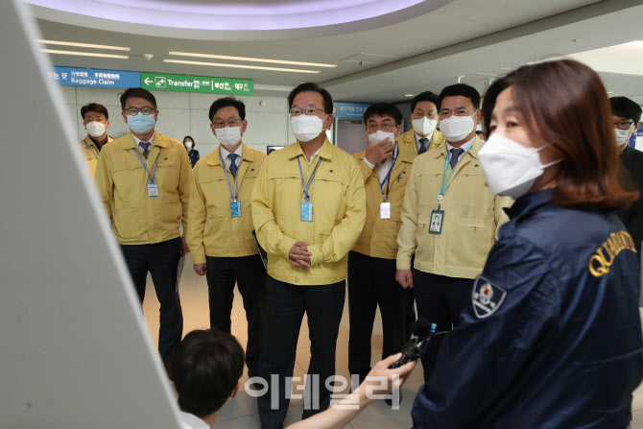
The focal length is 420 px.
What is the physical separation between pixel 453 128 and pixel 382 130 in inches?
28.6

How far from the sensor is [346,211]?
222 cm

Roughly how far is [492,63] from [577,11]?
7.56 feet

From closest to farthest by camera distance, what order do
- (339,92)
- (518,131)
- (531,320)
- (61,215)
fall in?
(61,215) < (531,320) < (518,131) < (339,92)

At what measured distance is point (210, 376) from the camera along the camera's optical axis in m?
1.17

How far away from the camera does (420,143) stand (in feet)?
9.91

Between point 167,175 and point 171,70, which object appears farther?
point 171,70

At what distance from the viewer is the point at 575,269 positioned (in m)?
0.71

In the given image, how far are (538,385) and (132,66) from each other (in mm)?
8452

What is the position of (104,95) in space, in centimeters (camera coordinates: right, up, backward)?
(-466, 255, -907)

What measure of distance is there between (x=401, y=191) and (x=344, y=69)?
634cm

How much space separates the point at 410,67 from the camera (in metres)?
7.43

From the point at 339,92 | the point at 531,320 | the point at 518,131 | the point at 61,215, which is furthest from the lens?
the point at 339,92

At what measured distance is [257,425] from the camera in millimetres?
2281

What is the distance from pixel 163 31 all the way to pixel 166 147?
3.62 m

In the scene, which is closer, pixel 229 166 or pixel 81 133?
pixel 229 166

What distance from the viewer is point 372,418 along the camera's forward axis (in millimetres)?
2346

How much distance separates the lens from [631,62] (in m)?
7.87

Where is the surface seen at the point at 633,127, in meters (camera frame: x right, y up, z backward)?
(1.96, 0.55, -2.66)

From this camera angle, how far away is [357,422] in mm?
2309

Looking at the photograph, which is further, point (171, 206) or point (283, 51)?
point (283, 51)

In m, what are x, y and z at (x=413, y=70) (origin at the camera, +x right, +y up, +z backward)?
(1.66, 2.61, -7.68)

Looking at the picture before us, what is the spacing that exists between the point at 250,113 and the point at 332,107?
8.75m
